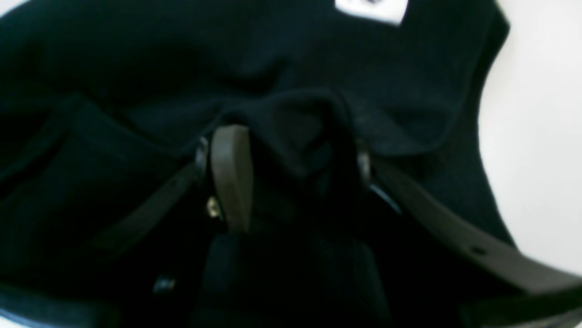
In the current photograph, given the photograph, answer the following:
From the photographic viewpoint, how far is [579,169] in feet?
0.459
